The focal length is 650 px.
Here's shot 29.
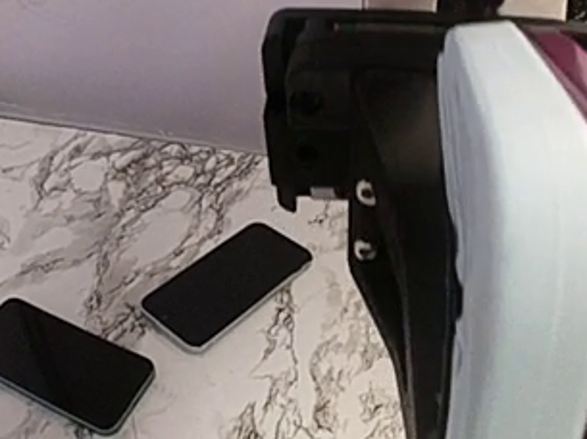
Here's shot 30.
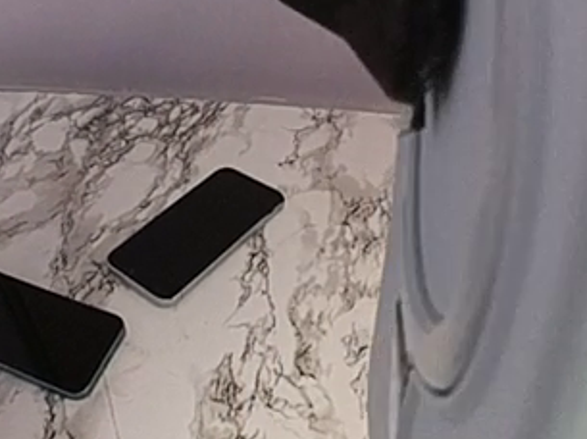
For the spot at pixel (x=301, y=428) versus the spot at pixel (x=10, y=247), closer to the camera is the spot at pixel (x=301, y=428).
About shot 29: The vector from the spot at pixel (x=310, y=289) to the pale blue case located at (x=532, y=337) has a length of 0.488 m.
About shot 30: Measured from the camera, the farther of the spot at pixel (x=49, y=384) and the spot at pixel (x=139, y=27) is the spot at pixel (x=139, y=27).
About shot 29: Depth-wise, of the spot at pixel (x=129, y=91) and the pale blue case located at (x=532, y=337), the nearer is the pale blue case located at (x=532, y=337).
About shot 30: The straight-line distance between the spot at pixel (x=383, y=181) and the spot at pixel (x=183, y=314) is 0.213 m.
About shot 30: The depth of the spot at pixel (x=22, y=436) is 0.381 m.
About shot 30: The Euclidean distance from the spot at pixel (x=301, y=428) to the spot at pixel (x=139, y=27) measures 0.491 m.
